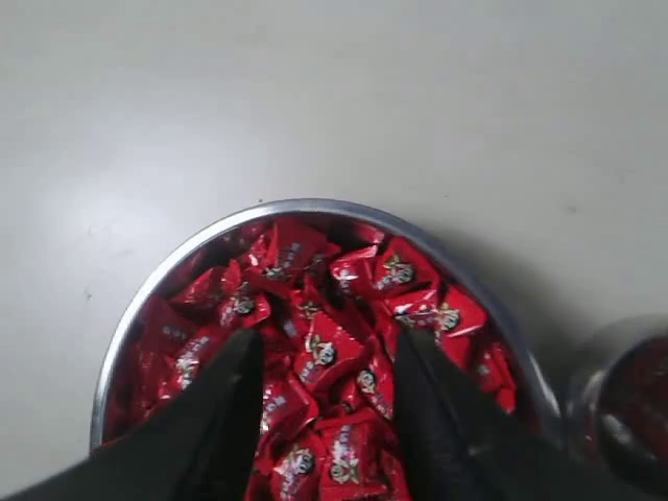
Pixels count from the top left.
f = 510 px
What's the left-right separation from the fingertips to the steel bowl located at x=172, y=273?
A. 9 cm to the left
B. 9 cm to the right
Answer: A.
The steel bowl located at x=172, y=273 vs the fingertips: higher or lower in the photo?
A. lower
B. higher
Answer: B.
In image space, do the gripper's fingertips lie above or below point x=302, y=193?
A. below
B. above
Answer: A.
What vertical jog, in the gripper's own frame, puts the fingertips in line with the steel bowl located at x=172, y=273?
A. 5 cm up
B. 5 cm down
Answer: B.
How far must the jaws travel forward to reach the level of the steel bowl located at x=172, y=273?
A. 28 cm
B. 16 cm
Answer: B.
